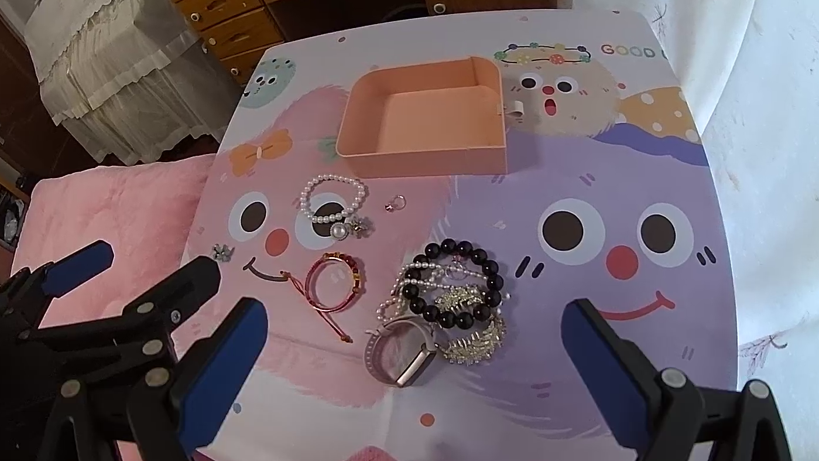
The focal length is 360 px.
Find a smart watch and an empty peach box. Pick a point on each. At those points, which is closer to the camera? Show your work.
Smart watch: at (402, 351), depth: about 30.4 cm
Empty peach box: at (425, 122), depth: about 41.4 cm
Compare the depths: 30.4 < 41.4
Closer to the camera: smart watch
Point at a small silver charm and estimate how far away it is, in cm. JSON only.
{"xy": [222, 252], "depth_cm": 40.5}
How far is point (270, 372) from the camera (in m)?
0.321
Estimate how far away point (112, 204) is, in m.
0.741
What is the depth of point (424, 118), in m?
0.418
